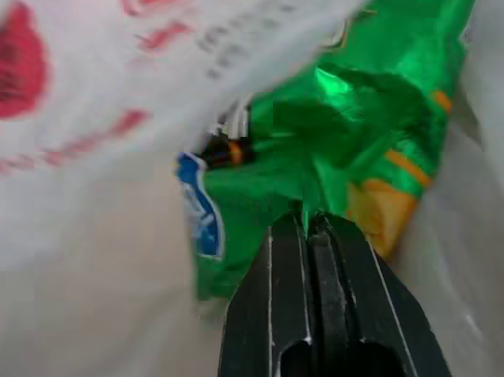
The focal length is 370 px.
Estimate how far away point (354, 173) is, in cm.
11.0
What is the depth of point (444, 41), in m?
0.110
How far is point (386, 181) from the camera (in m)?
0.110
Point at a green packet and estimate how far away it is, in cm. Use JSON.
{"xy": [344, 141], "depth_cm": 10.9}
